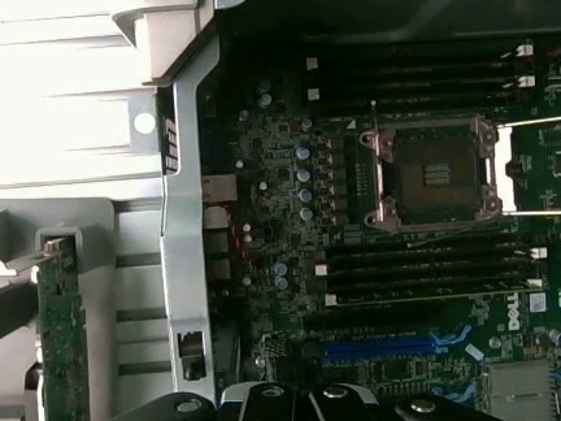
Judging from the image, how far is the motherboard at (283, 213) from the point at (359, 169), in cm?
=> 6.0 centimeters
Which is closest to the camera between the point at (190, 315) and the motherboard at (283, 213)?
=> the point at (190, 315)
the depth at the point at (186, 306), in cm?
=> 20.2 centimeters
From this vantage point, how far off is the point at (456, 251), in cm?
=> 35.6 centimeters
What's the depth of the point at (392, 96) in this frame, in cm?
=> 35.0 centimeters
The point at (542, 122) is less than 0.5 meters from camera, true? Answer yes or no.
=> yes
